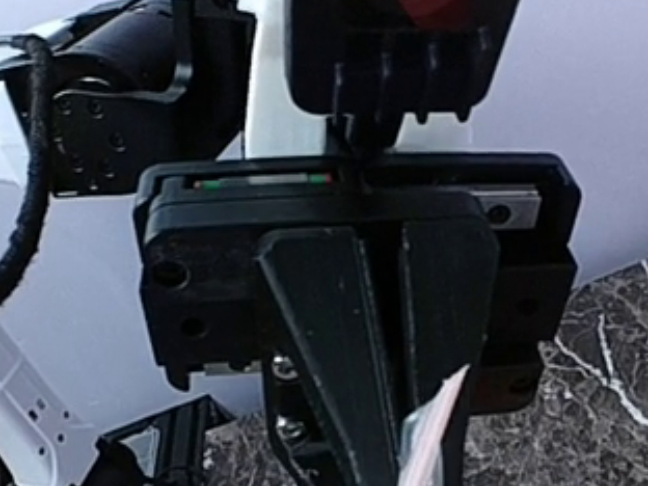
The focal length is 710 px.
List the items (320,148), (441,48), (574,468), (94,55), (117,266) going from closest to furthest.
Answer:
(441,48), (320,148), (94,55), (574,468), (117,266)

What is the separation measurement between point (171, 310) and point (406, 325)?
5.4 centimetres

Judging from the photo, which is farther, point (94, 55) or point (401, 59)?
point (94, 55)

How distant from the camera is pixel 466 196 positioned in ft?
0.484

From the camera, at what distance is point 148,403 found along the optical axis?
2.521 feet

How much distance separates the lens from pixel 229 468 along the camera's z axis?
648 mm

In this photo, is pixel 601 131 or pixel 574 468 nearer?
pixel 574 468

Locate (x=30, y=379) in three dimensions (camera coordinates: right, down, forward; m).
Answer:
(-0.204, 0.090, 0.457)

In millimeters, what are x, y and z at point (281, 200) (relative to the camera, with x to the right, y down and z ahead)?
(-9, -9, 145)

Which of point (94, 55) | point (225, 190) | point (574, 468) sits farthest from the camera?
point (574, 468)

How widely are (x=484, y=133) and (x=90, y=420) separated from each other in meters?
0.529

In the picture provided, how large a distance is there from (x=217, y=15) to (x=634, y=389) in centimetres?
45.1

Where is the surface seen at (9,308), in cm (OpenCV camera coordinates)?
(-33.2, 6.3, 70.0)

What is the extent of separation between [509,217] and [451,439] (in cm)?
6.3

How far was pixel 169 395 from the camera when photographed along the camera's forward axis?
0.758m

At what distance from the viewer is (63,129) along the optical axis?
0.783 feet

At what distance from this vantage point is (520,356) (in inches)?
6.94

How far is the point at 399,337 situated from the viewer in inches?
5.28

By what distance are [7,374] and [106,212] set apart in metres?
0.248

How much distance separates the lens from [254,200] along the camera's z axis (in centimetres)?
14.6

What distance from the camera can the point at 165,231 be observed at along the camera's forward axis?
5.53 inches

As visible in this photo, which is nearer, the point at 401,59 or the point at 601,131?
the point at 401,59
